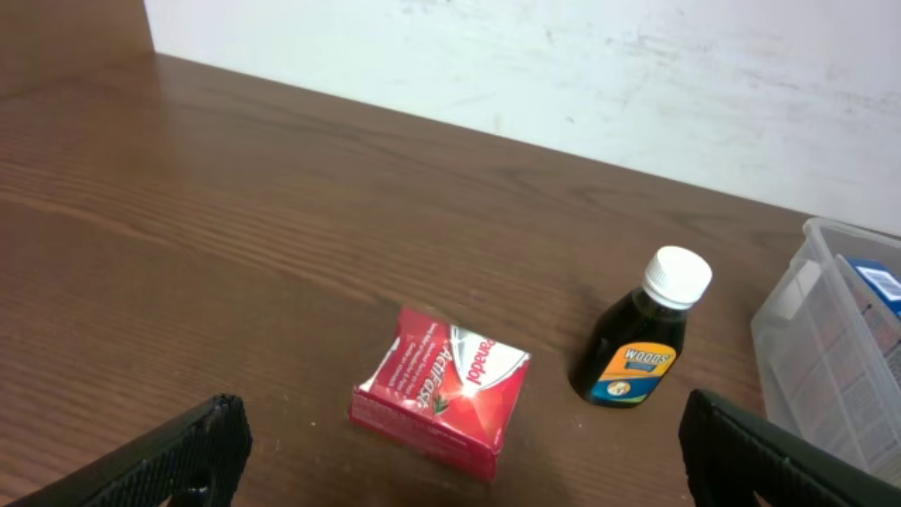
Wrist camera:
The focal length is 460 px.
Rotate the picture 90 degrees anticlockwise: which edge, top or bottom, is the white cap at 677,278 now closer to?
top
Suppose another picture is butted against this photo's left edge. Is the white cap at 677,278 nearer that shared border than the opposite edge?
no
